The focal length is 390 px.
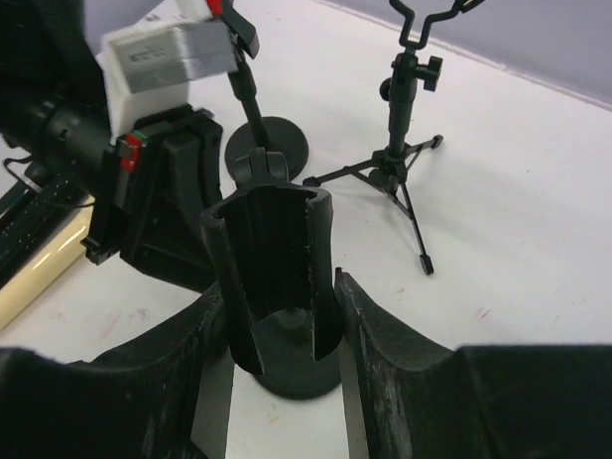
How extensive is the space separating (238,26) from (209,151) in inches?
5.11

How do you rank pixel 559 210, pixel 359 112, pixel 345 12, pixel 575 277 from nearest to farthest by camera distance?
pixel 575 277
pixel 559 210
pixel 359 112
pixel 345 12

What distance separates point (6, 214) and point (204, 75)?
466 millimetres

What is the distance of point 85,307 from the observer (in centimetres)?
45.3

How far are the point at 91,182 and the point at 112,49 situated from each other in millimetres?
86

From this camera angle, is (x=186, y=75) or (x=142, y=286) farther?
(x=142, y=286)

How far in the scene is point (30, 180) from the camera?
0.50 m

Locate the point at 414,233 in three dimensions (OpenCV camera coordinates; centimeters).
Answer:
(12.3, 0.5, 44.3)

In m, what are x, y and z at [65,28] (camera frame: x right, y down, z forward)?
(-0.127, -0.106, 0.203)

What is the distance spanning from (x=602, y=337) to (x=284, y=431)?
1.049 feet

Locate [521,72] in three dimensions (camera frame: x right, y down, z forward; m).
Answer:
(0.294, -0.214, 0.527)

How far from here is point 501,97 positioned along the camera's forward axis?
0.51 meters

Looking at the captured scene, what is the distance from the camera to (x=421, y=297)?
0.41m

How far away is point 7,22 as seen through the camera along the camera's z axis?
187 millimetres

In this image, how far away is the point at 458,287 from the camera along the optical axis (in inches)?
16.13

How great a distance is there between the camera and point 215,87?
0.58 metres

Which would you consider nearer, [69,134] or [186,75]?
[186,75]

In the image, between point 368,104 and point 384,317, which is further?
point 368,104

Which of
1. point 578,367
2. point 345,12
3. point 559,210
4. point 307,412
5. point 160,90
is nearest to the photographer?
point 578,367

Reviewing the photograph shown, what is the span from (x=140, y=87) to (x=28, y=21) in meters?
0.07

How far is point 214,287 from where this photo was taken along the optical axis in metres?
0.12

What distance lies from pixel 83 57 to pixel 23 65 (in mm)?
31

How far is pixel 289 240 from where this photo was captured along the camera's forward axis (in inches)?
4.68
